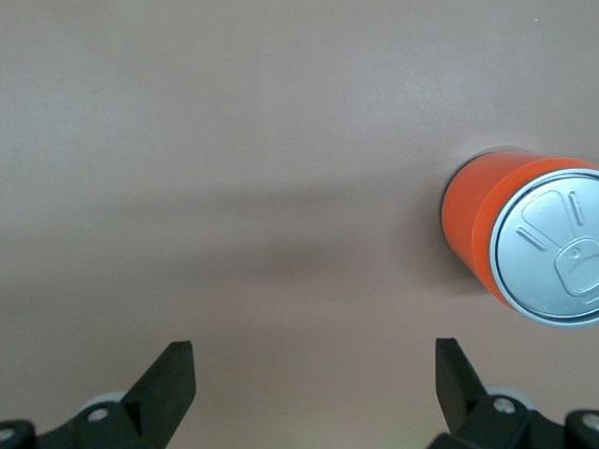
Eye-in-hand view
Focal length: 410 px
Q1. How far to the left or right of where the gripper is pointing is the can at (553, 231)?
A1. Right 228 mm.

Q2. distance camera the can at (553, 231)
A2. 416 mm.

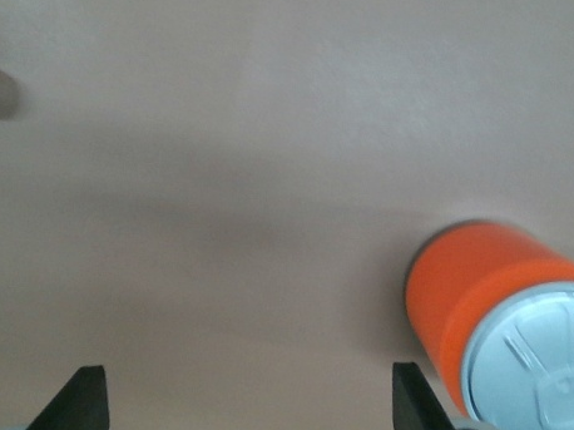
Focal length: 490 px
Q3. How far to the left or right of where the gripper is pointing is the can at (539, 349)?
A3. Right 232 mm.

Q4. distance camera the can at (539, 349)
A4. 410 mm.

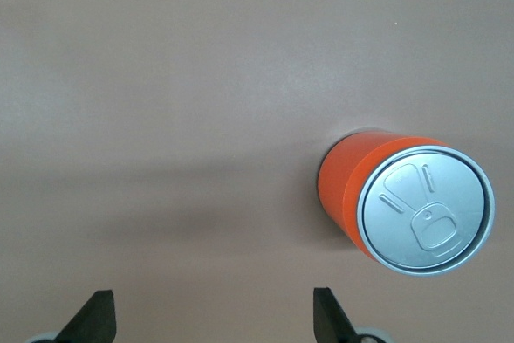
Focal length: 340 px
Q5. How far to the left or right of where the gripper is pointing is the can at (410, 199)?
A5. Right 228 mm.

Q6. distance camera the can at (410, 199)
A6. 416 mm.

